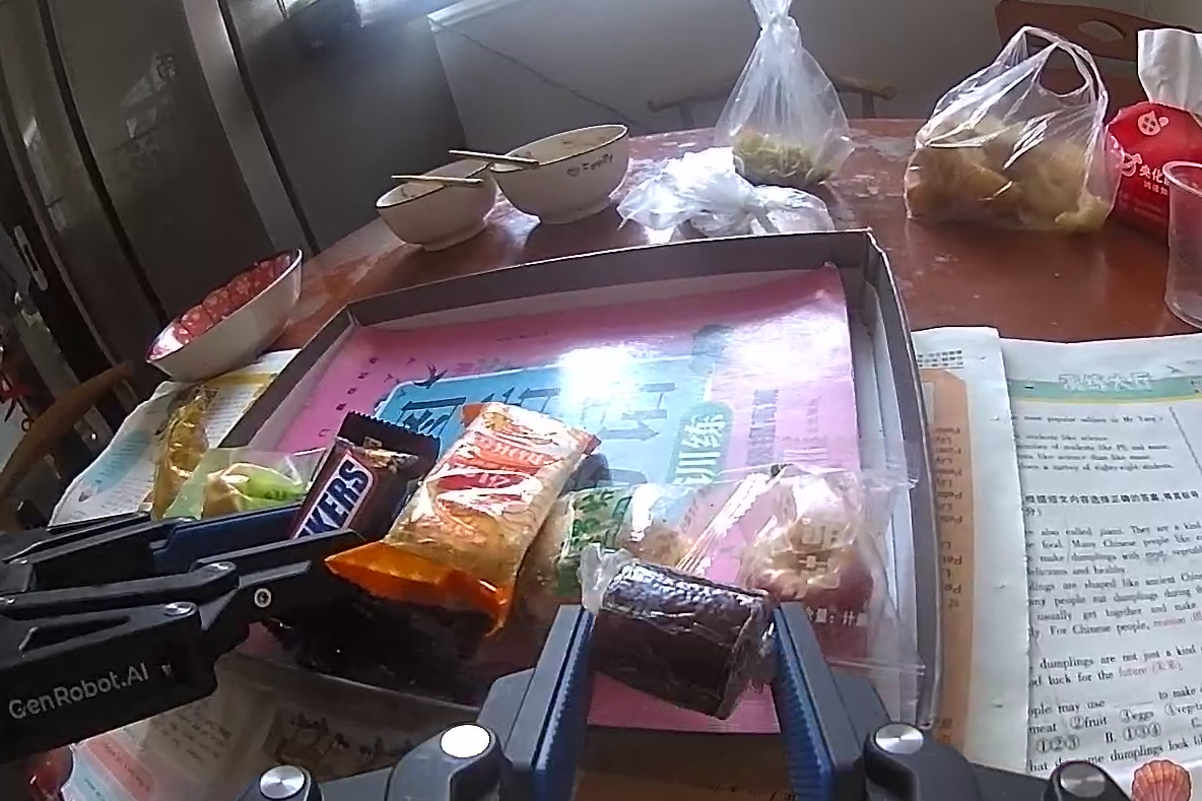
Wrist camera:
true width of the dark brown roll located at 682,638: 3.2cm
